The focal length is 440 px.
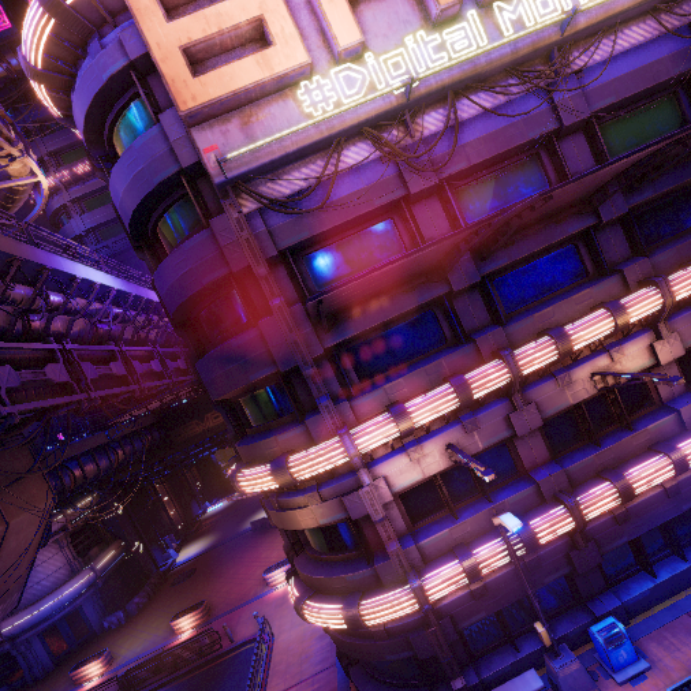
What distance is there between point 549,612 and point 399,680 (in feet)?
17.6

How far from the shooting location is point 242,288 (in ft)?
42.1

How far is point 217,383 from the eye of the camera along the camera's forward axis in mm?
13455

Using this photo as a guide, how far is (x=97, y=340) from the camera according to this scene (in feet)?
73.5

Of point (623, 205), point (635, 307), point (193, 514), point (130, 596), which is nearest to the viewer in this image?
point (635, 307)

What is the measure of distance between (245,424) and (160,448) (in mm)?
25601

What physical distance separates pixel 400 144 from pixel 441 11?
119 inches

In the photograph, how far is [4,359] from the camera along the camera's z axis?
15272mm

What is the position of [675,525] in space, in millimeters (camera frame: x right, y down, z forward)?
(10999, 5996, 13683)

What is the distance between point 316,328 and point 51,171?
4299 cm

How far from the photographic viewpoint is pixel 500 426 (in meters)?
12.7

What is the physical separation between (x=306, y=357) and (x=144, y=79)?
890cm

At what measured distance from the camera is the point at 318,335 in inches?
491

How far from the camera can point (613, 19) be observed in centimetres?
1236

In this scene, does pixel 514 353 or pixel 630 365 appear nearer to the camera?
pixel 514 353

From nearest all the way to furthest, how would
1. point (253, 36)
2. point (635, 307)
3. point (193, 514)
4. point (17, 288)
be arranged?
1. point (253, 36)
2. point (635, 307)
3. point (17, 288)
4. point (193, 514)

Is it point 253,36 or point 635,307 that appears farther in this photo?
point 635,307

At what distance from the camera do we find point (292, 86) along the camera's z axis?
1151 cm

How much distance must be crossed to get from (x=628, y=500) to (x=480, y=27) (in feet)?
44.5

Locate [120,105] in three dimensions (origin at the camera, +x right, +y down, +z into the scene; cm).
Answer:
(-637, -679, 1327)

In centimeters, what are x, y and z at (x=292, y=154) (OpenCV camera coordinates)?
(-133, -490, 1175)

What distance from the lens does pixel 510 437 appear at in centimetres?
1326
